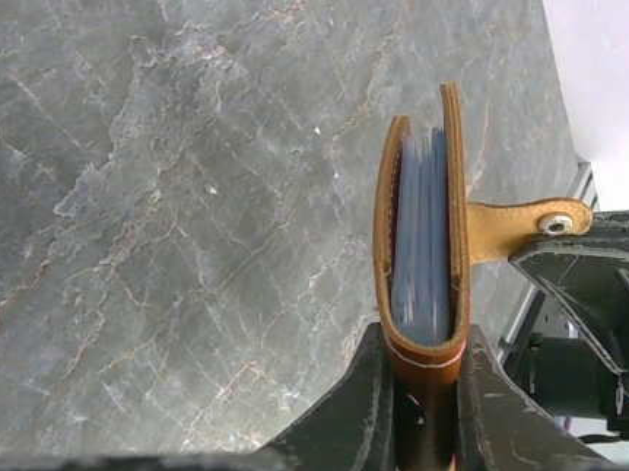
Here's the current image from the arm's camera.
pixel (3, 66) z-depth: 7.7 inches.
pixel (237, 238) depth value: 10.2 inches.
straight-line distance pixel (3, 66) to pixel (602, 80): 23.0 inches.
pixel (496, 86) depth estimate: 18.8 inches.
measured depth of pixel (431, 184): 4.9 inches.
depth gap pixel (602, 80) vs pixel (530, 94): 3.2 inches.
